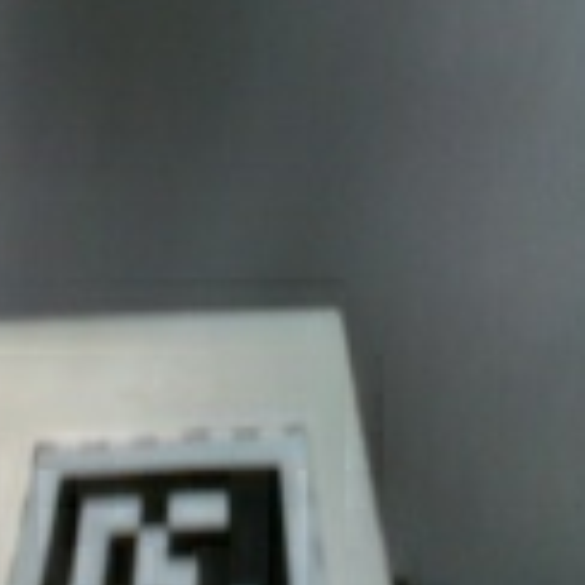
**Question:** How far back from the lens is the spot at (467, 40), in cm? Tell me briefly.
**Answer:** In this image, the depth of the spot at (467, 40) is roughly 15.3 centimetres.

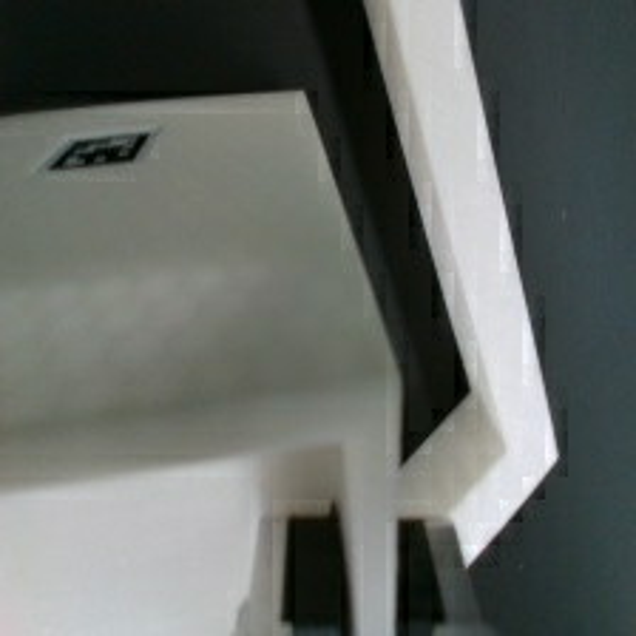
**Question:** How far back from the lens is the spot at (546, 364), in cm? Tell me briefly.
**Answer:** In this image, the depth of the spot at (546, 364) is roughly 21.9 centimetres.

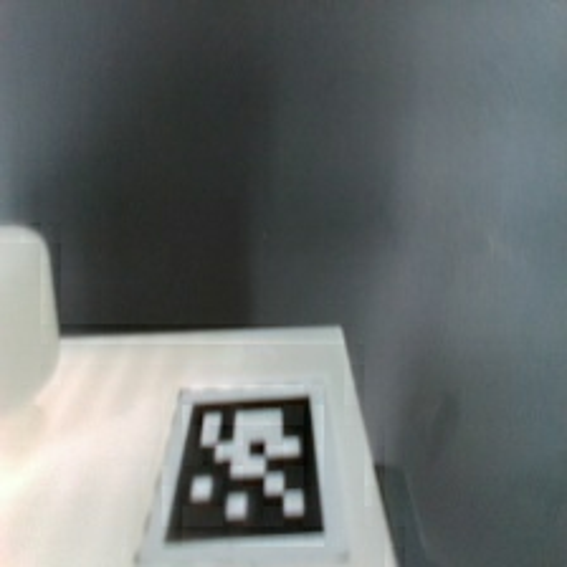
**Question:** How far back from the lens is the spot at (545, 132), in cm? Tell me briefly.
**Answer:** In this image, the depth of the spot at (545, 132) is roughly 11.7 centimetres.

